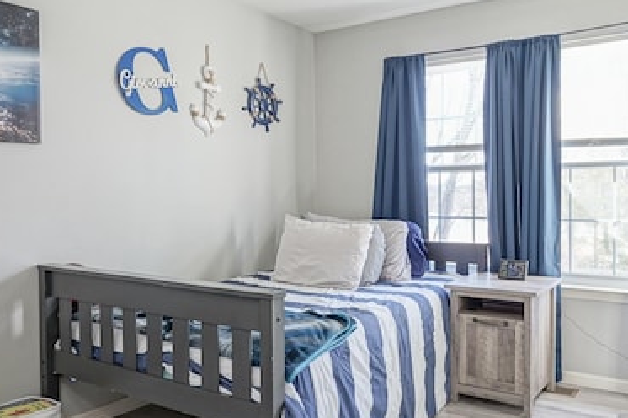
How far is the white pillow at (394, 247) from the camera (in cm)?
331.4
